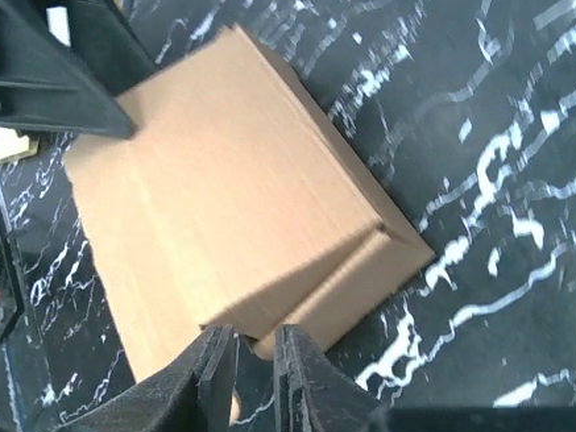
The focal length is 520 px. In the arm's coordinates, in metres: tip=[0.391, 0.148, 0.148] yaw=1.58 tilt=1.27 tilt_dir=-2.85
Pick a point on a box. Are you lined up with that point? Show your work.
Box: at (239, 215)
Where the gripper would land if lowered vertically: (445, 367)
Error right in the image ≈ -0.060 m
Error up in the image ≈ 0.070 m
Image right, in the arm's axes = (cos(yaw), sin(yaw)) = (cos(1.58), sin(1.58)) = (-0.009, 1.000)
Image up, in the arm's axes = (-sin(yaw), cos(yaw)) = (-1.000, -0.009)
Move = error right * image right + error up * image up = -0.060 * (-0.009, 1.000) + 0.070 * (-1.000, -0.009) = (-0.069, -0.061) m
New position = tip + move = (0.391, 0.148) + (-0.069, -0.061) = (0.322, 0.087) m
Distance to move = sqrt((-0.069)^2 + (-0.061)^2) = 0.092 m
Lined up (within 0.02 m)? 0.092 >= 0.02, so no
